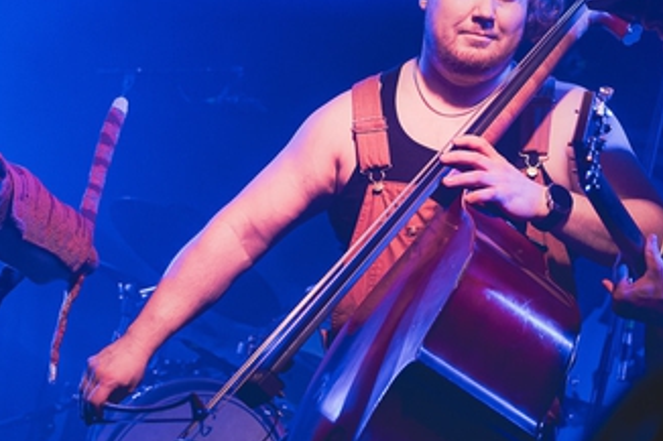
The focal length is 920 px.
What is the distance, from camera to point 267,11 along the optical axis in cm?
714

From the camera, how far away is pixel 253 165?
7426 millimetres

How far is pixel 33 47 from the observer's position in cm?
774

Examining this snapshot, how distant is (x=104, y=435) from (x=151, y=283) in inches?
66.2

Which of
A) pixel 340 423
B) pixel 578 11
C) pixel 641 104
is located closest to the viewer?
pixel 340 423

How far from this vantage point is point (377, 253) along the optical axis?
298cm

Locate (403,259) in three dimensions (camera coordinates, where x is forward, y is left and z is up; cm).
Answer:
(306, -24, -13)

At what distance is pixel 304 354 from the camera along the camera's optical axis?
591 cm

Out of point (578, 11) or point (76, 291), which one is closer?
point (578, 11)

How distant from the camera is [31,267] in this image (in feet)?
13.0

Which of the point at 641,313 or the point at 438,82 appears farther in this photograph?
the point at 438,82

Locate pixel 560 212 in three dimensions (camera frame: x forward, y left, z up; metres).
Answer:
(2.81, -0.71, 0.03)

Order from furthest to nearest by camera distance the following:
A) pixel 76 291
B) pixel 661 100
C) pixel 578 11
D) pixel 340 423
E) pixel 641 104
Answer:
pixel 641 104 → pixel 661 100 → pixel 76 291 → pixel 578 11 → pixel 340 423

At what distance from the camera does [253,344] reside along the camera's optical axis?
529 cm

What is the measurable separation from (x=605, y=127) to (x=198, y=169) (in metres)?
5.39

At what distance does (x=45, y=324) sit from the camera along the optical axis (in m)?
7.58

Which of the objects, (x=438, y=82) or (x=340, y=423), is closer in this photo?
(x=340, y=423)

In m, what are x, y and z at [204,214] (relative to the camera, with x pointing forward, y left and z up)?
(6.25, 0.85, 0.04)

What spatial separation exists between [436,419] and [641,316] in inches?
26.2

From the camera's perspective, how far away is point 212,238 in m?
3.34

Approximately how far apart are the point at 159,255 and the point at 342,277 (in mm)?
3736

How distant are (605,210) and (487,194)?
0.35 meters

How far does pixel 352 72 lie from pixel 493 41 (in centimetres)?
377
